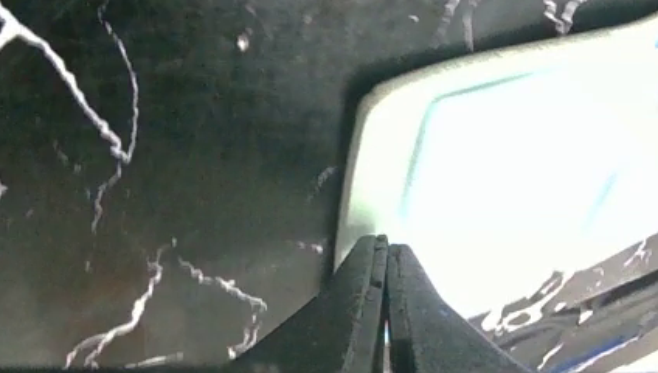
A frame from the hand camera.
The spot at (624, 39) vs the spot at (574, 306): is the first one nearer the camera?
yes
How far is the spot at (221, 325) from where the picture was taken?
around 16.5cm
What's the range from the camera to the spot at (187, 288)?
around 14.6cm
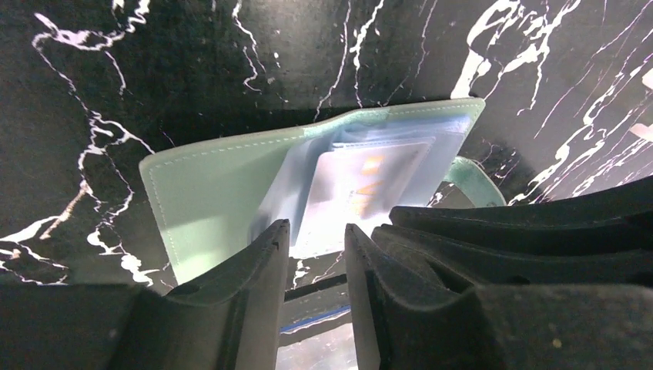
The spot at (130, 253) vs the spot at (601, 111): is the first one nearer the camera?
yes
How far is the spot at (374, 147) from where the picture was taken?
around 14.8cm
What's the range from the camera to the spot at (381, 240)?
around 16.5cm
